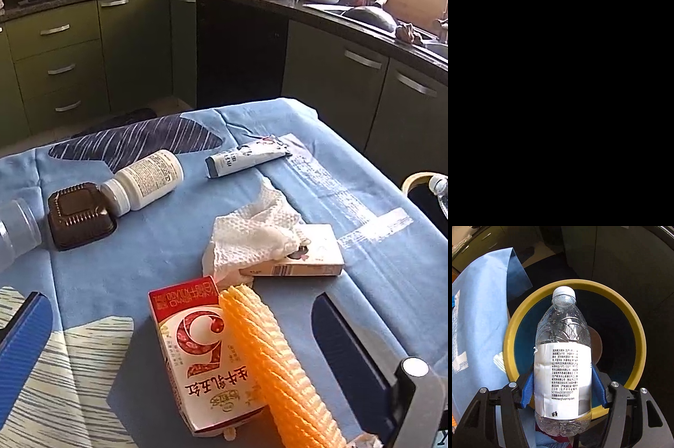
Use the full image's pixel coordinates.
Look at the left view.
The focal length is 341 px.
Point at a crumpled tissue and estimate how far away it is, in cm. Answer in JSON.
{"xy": [250, 236], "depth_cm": 28.3}
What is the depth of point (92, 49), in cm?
158.0
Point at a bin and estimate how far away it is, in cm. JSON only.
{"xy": [414, 182], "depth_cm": 47.3}
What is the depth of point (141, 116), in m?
1.96
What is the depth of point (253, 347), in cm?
19.5
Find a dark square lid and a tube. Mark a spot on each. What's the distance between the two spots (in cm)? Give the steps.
Dark square lid: at (79, 214), depth ~ 32.9 cm
Tube: at (245, 159), depth ~ 40.2 cm
Gap across the image ~ 19.0 cm
Depth gap = 40.2 - 32.9 = 7.3 cm
Distance = sqrt(gap across the image**2 + depth gap**2) = sqrt(19.0**2 + 7.3**2) = 20.4 cm
